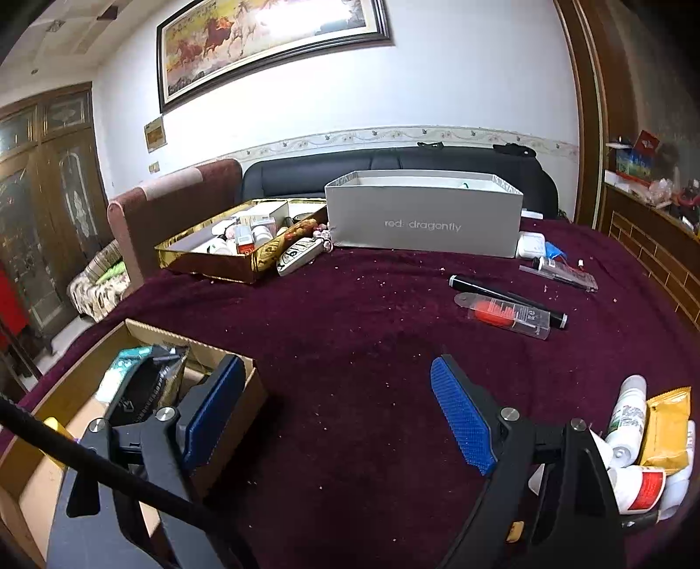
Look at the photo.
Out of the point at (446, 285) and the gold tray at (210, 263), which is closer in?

The point at (446, 285) is closer.

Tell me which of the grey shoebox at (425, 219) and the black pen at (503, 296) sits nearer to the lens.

The black pen is closer to the camera.

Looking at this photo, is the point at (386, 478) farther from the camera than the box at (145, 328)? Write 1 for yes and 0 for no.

0

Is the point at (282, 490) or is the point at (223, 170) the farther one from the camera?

That's the point at (223, 170).

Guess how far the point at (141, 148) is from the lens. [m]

Estimated at 1.756 metres.

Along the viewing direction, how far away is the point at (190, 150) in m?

1.688 metres, roughly.

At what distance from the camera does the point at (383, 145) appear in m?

Estimated at 1.385 metres.

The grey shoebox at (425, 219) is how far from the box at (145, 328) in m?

Approximately 0.363 metres.

